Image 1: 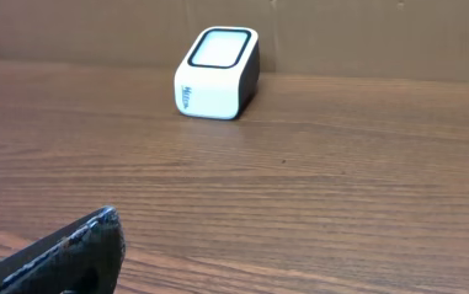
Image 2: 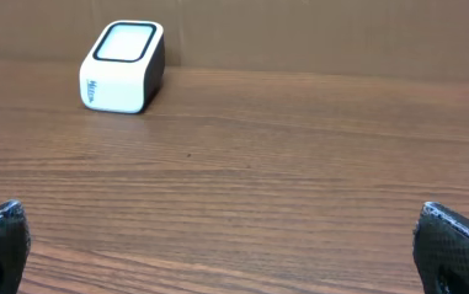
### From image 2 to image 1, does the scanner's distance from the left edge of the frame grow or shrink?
grow

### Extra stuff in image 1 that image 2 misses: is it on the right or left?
left

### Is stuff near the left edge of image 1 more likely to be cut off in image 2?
yes

